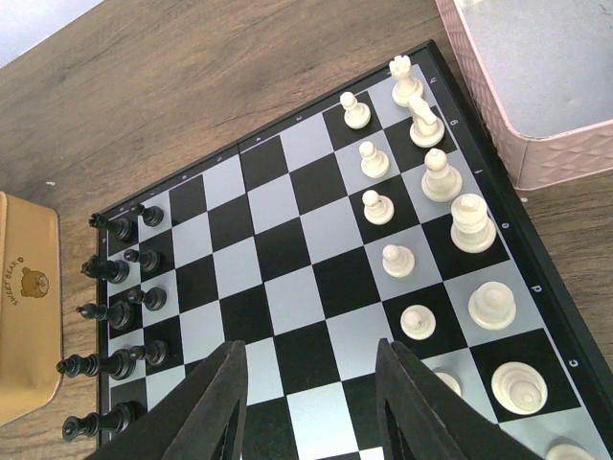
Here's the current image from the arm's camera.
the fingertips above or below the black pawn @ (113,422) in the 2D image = above
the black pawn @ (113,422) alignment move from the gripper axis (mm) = left: 117, down: 126
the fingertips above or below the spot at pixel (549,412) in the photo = above
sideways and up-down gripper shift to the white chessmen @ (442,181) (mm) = right: 63, up: 17
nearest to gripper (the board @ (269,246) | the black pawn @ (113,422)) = board
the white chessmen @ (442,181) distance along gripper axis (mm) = 102
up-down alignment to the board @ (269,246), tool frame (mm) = down: 34
